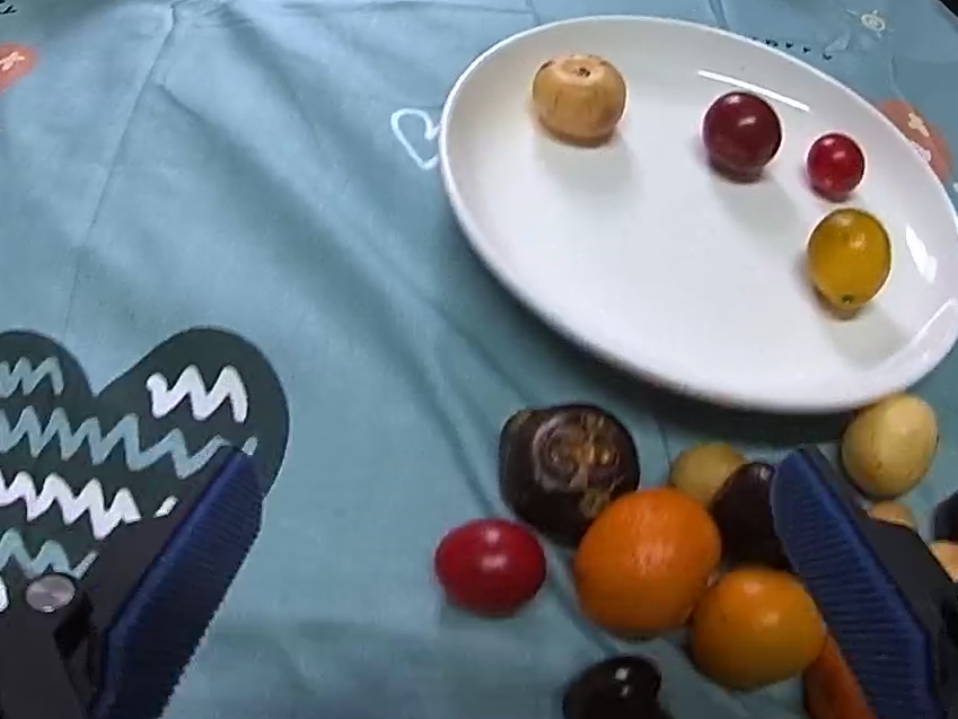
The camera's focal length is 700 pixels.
Question: Give your best guess for how wide the tan speckled fruit seen at <580, 95> is.
Answer: That'd be about 45 millimeters.

